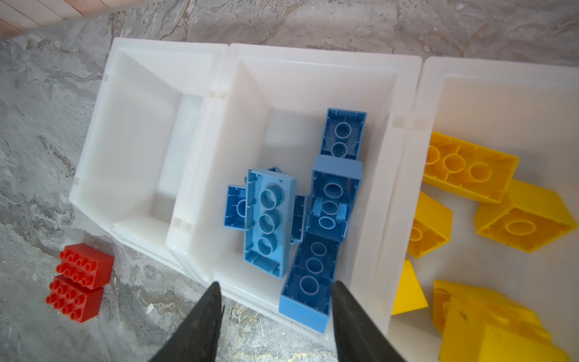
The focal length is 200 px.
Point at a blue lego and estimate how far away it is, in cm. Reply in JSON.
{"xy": [344, 122], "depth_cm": 16.8}
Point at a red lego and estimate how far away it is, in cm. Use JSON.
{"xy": [85, 265], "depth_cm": 23.7}
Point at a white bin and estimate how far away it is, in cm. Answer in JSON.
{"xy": [204, 112], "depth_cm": 14.3}
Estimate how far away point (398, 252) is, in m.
0.101
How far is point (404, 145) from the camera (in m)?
0.105
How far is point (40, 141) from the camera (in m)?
0.326
